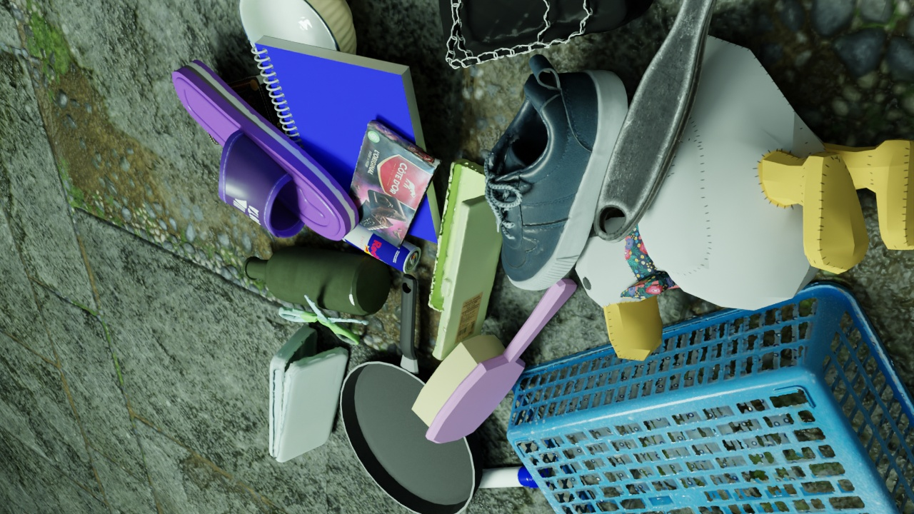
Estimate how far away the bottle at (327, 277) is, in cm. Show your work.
Edges: (244, 263), (389, 291)
True size parallel to the image plane ≈ 18.0 cm
Size in pixels = √((389 − 244)² + (291 − 263)²) = 148 px
Focal length ≈ 660 px
Depth = focal length × true size ÷ size in pixels = 660 × 18.0 ÷ 148 = 80.3 cm
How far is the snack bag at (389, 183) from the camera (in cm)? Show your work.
Edges: (405, 139), (364, 228)
True size parallel to the image plane ≈ 9.7 cm
Size in pixels = √((405 − 364)² + (228 − 139)²) = 98 px
Depth = focal length × true size ÷ size in pixels = 660 × 9.7 ÷ 98 = 65.3 cm
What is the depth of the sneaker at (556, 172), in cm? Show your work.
Edges: (580, 71), (514, 286)
True size parallel to the image plane ≈ 18.7 cm
Size in pixels = √((580 − 514)² + (286 − 71)²) = 225 px
Depth = focal length × true size ÷ size in pixels = 660 × 18.7 ÷ 225 = 54.9 cm
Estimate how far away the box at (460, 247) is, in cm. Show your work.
Edges: (474, 162), (441, 359)
True size parallel to the image plane ≈ 20.3 cm
Size in pixels = √((474 − 441)² + (359 − 162)²) = 200 px
Depth = focal length × true size ÷ size in pixels = 660 × 20.3 ÷ 200 = 67.0 cm
